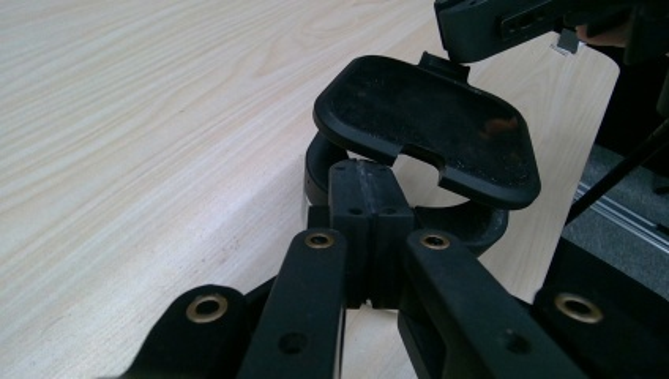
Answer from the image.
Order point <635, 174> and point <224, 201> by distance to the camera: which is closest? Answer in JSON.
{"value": "point <224, 201>"}
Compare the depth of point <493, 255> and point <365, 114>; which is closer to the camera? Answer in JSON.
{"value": "point <365, 114>"}
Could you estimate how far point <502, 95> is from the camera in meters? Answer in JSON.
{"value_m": 0.301}
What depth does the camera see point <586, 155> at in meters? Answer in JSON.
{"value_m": 0.270}
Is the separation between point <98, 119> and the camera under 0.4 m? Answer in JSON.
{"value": true}
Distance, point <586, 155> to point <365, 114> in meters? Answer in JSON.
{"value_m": 0.237}
